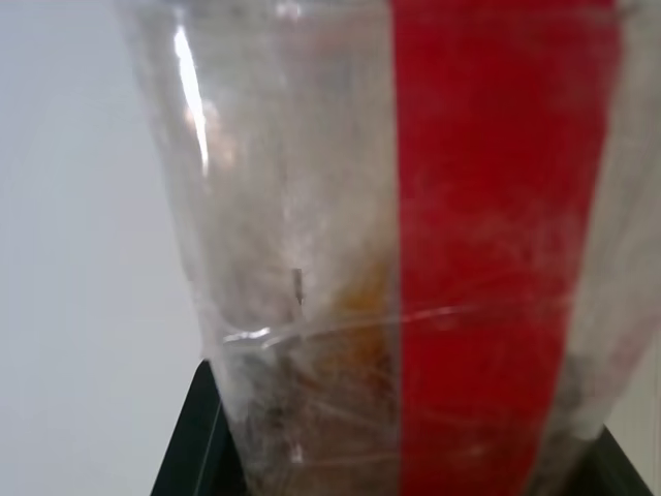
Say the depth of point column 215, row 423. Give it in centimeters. 6.5 cm
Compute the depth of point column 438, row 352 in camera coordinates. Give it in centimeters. 8.8 cm
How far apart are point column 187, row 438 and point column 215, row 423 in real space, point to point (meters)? 0.005 m
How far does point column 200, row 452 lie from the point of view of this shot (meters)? 0.061 m
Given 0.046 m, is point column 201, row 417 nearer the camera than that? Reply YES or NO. NO
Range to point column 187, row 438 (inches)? 2.5 in
